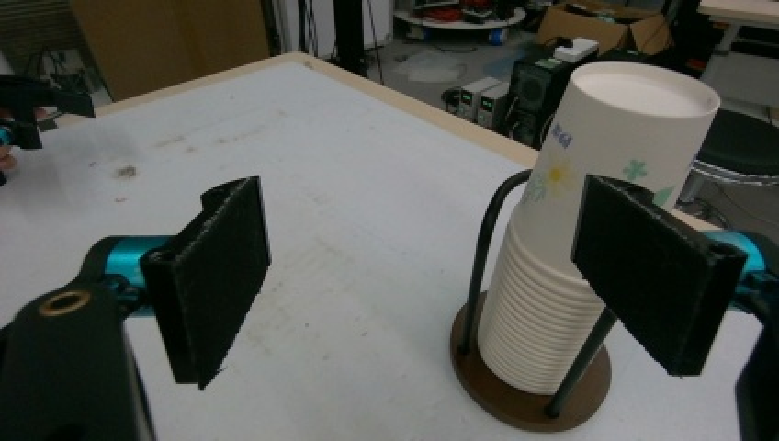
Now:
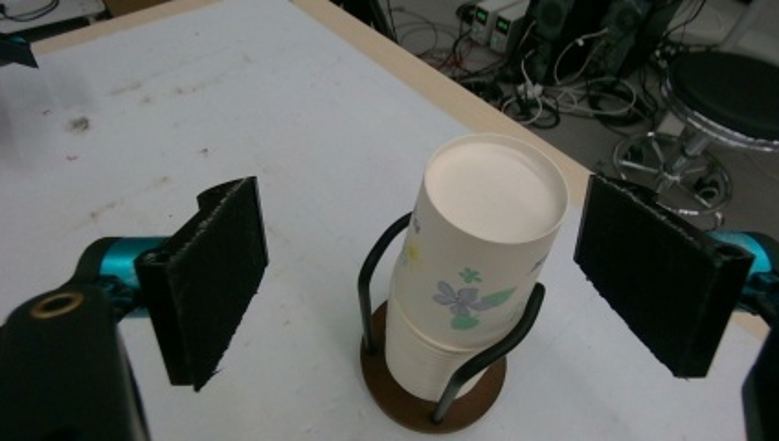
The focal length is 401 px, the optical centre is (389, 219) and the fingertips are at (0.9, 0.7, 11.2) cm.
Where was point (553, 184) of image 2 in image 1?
[692, 96]
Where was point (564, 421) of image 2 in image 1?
[687, 409]
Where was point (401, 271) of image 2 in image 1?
[531, 209]
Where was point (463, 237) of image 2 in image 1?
[634, 121]
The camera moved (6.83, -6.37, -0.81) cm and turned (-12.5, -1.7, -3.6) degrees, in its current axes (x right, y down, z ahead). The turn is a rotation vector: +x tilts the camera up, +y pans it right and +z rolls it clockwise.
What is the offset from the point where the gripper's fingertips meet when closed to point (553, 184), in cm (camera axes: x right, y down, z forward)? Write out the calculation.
Match in image 1: (692, 96)
Lens distortion: small
Corrected for the turn = (692, 96) rotated by (12.5, 1.7, 3.6) degrees = (752, 10)
Parallax in x = 752 - 553 = 199 px
Pixels from centre = 752 - 389 = 363 px
Depth = (focal length · move right - pixels from centre · move ahead) / parallax = (401 · 6.83 - 363 · (-0.81)) / 199 = (2738.83 - (-294.03)) / 199 = 3032.86 / 199 = 15.2 cm
Right of the camera = (x - centre x) · depth / focal length = (553 - 389) · 15.2 / 401 = 6.2 cm
Down from the camera = (y - centre y) · depth / focal length = (184 - 219) · 15.2 / 401 = -1.3 cm
Offset = (right, down, depth) - fingertips = (6.2, -1.3, 15.2) - (0.9, 0.7, 11.2) = (5.3, -2.0, 4.0) cm
Between the fingers? no
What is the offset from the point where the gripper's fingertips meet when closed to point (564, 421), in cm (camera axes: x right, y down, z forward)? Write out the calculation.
Match in image 1: (687, 409)
Lens distortion: small
Corrected for the turn = (687, 409) rotated by (12.5, 1.7, 3.6) degrees = (672, 330)
Parallax in x = 672 - 564 = 108 px
Pixels from centre = 672 - 389 = 283 px
Depth = (focal length · move right - pixels from centre · move ahead) / parallax = (401 · 6.83 - 283 · (-0.81)) / 108 = (2738.83 - (-229.23)) / 108 = 2968.06 / 108 = 27.5 cm
Right of the camera ≈ 12.2 cm
Down from the camera ≈ 14.0 cm
Offset = (right, down, depth) - fingertips = (12.2, 14.0, 27.5) - (0.9, 0.7, 11.2) = (11.3, 13.3, 16.3) cm
Between the fingers? no
